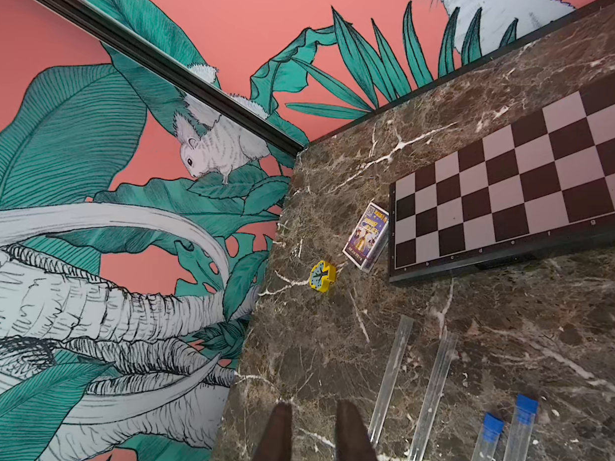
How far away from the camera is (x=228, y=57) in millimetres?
657

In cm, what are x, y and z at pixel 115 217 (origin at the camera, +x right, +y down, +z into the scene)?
(-37.5, -2.4, 66.1)

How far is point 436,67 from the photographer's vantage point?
53.9 centimetres

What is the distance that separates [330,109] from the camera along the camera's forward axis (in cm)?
71.2

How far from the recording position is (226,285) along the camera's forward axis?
78.1 cm

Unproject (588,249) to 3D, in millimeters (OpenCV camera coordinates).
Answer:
(247, 15, 290)

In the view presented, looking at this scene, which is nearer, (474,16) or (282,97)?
(474,16)

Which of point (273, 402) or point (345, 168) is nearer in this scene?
point (273, 402)

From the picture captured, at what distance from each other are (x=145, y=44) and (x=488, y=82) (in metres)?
0.655

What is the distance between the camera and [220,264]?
77.5 cm

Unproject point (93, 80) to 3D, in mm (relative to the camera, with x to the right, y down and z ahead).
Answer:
(-419, -275, 654)

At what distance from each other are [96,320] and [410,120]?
25.81 inches

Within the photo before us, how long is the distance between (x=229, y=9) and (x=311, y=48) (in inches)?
5.90

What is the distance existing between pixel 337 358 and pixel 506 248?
28.1cm

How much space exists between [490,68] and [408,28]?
132 millimetres

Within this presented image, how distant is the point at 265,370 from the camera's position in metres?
0.642

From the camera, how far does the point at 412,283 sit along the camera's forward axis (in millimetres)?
430

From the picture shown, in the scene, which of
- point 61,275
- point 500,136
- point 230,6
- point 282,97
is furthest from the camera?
point 282,97

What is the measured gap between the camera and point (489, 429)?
308 millimetres

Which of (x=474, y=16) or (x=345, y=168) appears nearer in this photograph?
(x=474, y=16)

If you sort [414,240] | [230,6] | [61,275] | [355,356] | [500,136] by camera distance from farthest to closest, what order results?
1. [61,275]
2. [230,6]
3. [355,356]
4. [414,240]
5. [500,136]

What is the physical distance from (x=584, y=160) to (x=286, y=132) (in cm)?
65.0

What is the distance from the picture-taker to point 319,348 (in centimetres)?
54.2
